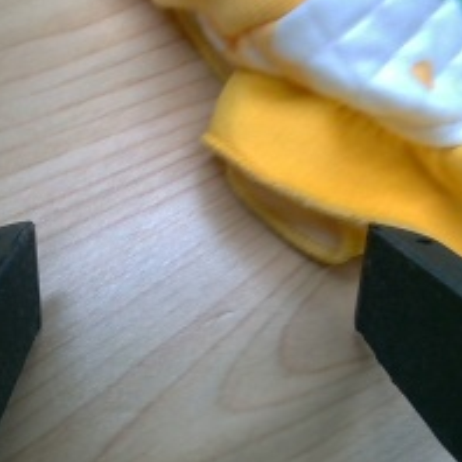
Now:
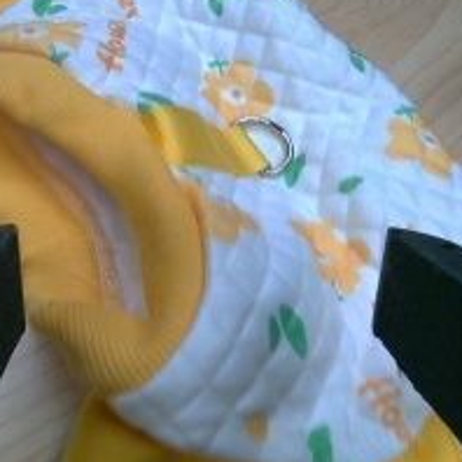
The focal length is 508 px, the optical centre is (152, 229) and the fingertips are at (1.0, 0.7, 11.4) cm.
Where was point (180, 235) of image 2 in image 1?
out of view
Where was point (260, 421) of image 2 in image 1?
[426, 72]
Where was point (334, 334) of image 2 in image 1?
out of view
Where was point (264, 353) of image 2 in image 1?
[434, 2]
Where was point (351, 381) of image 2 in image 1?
out of view
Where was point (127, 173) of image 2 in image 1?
out of view
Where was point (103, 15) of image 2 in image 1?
out of view
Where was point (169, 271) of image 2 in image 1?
out of view
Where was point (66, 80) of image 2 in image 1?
out of view
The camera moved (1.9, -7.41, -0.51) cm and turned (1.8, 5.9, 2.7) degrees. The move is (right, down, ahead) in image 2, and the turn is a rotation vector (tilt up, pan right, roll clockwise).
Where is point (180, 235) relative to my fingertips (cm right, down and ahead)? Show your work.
In image 1: out of view, so can't triangulate
Depth by eye: about 11.8 cm
Right of the camera = (x - centre x) * depth / focal length = (180 - 152) * 11.8 / 508 = 0.7 cm
Down from the camera = (y - centre y) * depth / focal length = (235 - 229) * 11.8 / 508 = 0.1 cm
Offset = (right, down, depth) - fingertips = (0.7, 0.1, 11.8) - (1.0, 0.7, 11.4) = (-0.3, -0.6, 0.4) cm
Is that point where the fingertips would close? maybe
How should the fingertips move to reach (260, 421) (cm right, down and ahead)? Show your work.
In image 1: (426, 72)
Lens distortion: small
Corrected for the turn = (426, 72) rotated by (-1.8, -5.9, -2.7) degrees = (353, 85)
Shift in y = 85 - 421 = -336 px
Pixels from centre = 85 - 229 = -144 px
Depth = (focal length * move down - pixels from centre * move ahead) / shift = (508 * (-7.41) - (-144) * (-0.51)) / (-336) = (-3764.28 - 73.44) / (-336) = -3837.72 / (-336) = 11.4 cm
Right of the camera = (x - centre x) * depth / focal length = (260 - 152) * 11.4 / 508 = 2.4 cm
Down from the camera = (y - centre y) * depth / focal length = (421 - 229) * 11.4 / 508 = 4.3 cm
Offset = (right, down, depth) - fingertips = (2.4, 4.3, 11.4) - (1.0, 0.7, 11.4) = (1.4, 3.6, 0.0) cm
Is that point where the fingertips would close? no
